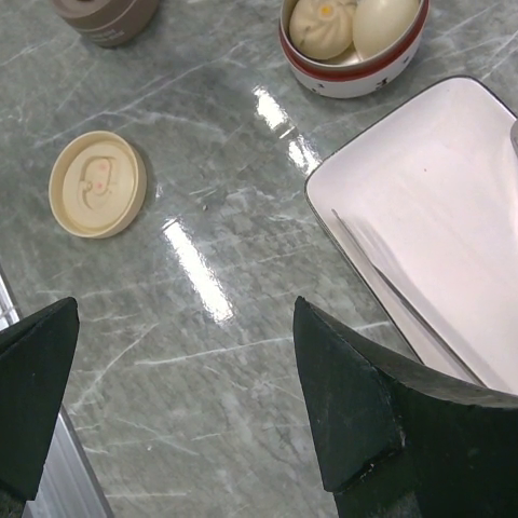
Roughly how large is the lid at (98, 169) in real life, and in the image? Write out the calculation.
Physical span ~ 11.7 cm
Opposite edges: (98, 132), (98, 236)
Apparent span = 236 - 132 = 104 px
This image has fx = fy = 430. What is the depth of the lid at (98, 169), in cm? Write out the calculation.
Distance from the camera = focal length * physical span / apparent span = 430 * 11.7 / 104 = 48.4 cm
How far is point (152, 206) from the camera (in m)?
0.447
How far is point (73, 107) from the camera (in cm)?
50.3
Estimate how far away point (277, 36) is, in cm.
41.3
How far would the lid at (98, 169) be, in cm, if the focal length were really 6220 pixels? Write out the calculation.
Distance from the camera = focal length * physical span / apparent span = 6220 * 11.7 / 104 = 699.8 cm
